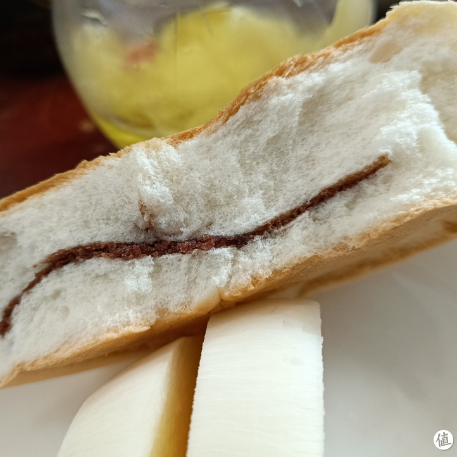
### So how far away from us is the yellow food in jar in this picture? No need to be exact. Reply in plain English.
It's about 6 inches away.

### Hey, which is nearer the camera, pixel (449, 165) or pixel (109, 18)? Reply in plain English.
Looks like pixel (449, 165).

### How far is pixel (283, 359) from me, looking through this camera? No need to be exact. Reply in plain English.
The camera is 4 inches from pixel (283, 359).

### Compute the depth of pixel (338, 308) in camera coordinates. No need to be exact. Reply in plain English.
Roughly 6 inches.

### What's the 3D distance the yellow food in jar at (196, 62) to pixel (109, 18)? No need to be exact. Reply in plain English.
Looks like 1 inch.

